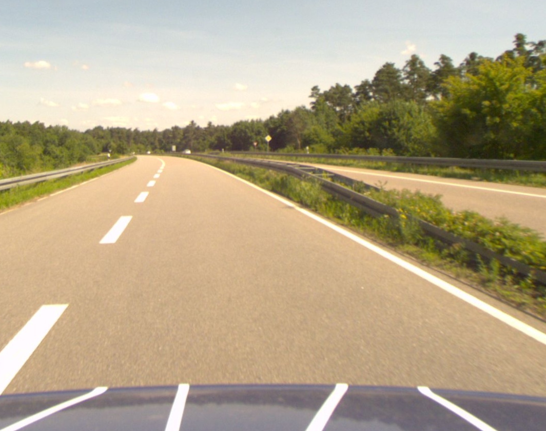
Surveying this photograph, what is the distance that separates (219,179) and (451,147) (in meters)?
12.2

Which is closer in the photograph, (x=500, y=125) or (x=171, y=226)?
(x=171, y=226)

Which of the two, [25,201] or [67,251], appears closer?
[67,251]

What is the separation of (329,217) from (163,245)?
148 inches

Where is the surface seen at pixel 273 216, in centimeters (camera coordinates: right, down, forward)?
(-11, 0, 1112)

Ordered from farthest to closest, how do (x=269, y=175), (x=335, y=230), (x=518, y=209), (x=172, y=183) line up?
(x=172, y=183) → (x=269, y=175) → (x=518, y=209) → (x=335, y=230)

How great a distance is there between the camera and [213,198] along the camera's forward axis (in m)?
14.8

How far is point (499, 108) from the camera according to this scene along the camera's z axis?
21.9m

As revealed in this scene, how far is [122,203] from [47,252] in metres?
6.75

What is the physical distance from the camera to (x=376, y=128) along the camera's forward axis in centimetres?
6579

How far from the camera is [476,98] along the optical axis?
2315 centimetres

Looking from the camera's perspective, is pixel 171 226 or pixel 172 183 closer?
pixel 171 226

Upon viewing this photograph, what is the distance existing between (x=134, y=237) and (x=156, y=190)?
916 cm

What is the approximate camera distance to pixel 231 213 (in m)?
11.6

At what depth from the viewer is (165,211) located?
12.0 m

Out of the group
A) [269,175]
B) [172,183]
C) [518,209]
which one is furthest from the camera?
[172,183]

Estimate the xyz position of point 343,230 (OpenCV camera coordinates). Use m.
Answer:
(1.19, 0.24, 9.23)

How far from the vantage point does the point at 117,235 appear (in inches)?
345

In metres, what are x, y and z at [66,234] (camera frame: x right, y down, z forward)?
(-4.21, 0.42, 8.97)

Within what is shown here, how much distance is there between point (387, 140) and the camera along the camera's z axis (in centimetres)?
6472

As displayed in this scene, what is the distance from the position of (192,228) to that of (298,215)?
2.70m

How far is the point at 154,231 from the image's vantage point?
9.15m

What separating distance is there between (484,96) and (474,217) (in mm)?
14833
